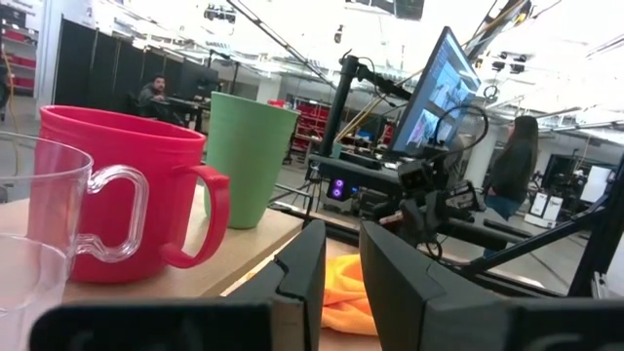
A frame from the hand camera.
How much should the end effector move right or left, up or down, and forward or back to get to the green cup at (x=252, y=126)? -> Left: 6.6 centimetres, up: 0.4 centimetres and forward: 18.0 centimetres
left shift needed to align gripper with the red mug at (x=159, y=147)? (yes/no) -> Yes
in gripper-cam coordinates, is the red mug at (x=159, y=147) an up move or a down move? -> Up
how far in front of the tool tip is the red mug at (x=159, y=147), along the approach -> 6.8 centimetres
